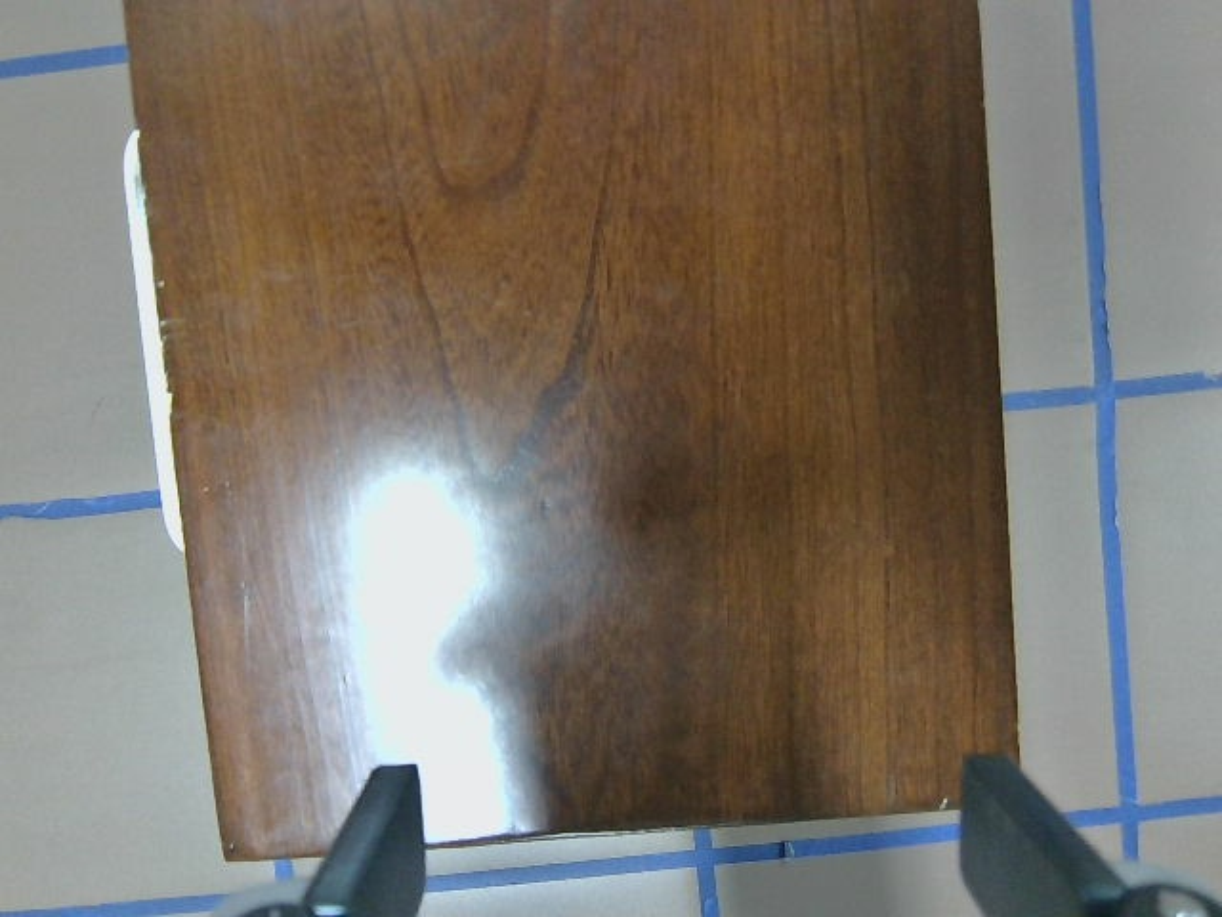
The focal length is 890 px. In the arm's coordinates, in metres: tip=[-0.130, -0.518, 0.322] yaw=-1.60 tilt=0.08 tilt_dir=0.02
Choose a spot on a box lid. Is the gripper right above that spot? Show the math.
Box lid: pixel (571, 419)
Going straight down, the gripper lands at: (660, 629)
Error right in the picture: about -0.026 m
Error up in the picture: about 0.067 m
Picture right, in the arm's axes = (cos(yaw), sin(yaw)) = (cos(-1.60), sin(-1.60)) = (-0.029, -1.000)
Picture up, in the arm's axes = (-sin(yaw), cos(yaw)) = (1.000, -0.029)
Move = error right * picture right + error up * picture up = -0.026 * (-0.029, -1.000) + 0.067 * (1.000, -0.029) = (0.068, 0.024) m
Goal = tip + move = (-0.130, -0.518) + (0.068, 0.024) = (-0.062, -0.494) m
Distance to move = sqrt(0.068^2 + 0.024^2) = 0.072 m
Lined up (within 0.02 m)? 0.072 >= 0.02, so no
